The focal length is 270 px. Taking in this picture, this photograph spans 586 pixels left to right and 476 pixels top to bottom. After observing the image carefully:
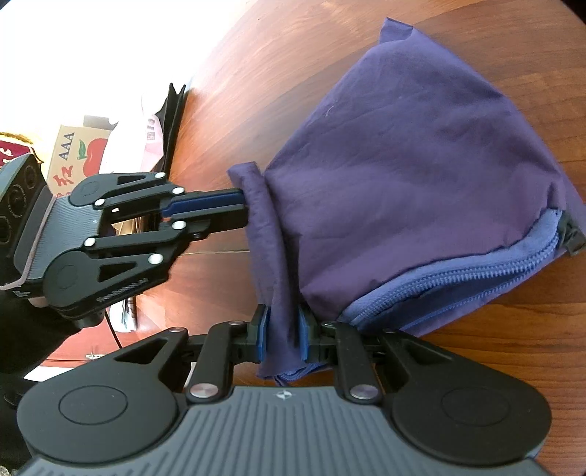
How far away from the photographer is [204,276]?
0.913 feet

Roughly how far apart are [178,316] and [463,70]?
37.9cm

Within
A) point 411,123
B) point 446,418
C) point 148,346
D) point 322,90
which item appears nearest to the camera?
point 446,418

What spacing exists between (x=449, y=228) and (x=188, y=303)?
29.5 centimetres

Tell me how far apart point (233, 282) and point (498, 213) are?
0.654 ft

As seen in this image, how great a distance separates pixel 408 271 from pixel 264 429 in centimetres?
7.1

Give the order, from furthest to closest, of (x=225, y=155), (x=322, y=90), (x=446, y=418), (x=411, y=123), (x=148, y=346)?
(x=225, y=155)
(x=322, y=90)
(x=411, y=123)
(x=148, y=346)
(x=446, y=418)

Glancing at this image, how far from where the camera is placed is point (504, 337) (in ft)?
0.26

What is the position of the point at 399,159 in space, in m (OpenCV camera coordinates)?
(0.051, -0.038, 0.108)

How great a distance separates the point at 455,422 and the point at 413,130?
0.11 metres

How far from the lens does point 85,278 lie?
112 mm

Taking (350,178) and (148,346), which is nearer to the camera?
(148,346)

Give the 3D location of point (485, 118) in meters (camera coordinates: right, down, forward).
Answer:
(0.080, -0.050, 0.077)

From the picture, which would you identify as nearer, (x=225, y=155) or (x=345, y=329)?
(x=345, y=329)

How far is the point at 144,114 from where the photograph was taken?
46.9cm

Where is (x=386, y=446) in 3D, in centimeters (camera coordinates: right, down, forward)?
(1.9, 3.7, 3.8)

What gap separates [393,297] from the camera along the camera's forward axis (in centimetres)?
9.1

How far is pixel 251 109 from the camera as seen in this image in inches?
9.45

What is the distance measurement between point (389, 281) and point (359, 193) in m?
0.04

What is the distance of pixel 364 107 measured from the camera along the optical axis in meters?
0.12

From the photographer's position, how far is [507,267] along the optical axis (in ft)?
0.23

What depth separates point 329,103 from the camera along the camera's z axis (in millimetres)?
124

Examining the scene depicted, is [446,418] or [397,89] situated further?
[397,89]
